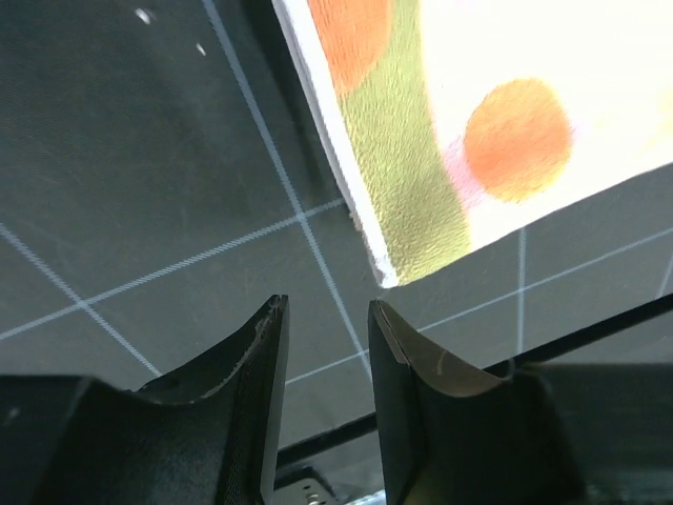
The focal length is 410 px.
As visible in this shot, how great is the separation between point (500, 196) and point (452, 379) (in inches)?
4.31

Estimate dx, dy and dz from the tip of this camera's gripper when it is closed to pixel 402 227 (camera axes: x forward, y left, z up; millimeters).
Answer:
(13, -29, 29)

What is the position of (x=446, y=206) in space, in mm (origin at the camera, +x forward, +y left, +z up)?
(161, -42, 19)

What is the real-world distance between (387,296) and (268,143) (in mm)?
108

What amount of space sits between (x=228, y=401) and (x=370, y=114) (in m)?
0.106

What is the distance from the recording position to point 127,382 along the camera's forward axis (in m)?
0.218

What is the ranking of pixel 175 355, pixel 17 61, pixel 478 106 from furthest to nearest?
1. pixel 175 355
2. pixel 478 106
3. pixel 17 61

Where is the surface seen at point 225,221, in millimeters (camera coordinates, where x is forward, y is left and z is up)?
(172, 47, 14)

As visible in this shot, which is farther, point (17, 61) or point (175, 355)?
point (175, 355)

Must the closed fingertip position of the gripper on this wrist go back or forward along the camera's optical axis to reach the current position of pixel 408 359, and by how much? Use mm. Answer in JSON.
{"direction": "back", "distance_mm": 62}

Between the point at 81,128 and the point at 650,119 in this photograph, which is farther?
the point at 650,119

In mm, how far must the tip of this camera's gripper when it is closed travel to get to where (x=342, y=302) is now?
71

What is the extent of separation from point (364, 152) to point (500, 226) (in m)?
0.066

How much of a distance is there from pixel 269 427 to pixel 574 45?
0.162 metres

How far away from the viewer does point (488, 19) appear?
0.440ft

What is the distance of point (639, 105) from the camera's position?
6.44 inches

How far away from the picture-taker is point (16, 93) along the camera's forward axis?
126 mm

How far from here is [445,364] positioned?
0.084 metres

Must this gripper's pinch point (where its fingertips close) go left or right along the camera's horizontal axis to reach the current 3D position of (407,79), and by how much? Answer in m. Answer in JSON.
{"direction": "right", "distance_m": 0.027}

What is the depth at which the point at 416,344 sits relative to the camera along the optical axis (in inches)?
3.83

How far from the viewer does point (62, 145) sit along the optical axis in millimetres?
139

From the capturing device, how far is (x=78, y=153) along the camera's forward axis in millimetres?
141

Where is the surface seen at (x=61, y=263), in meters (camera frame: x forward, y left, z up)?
(0.166, 0.112, -0.004)

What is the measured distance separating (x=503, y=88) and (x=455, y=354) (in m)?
0.182

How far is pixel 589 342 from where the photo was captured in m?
0.309

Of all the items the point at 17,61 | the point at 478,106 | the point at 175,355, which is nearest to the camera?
the point at 17,61
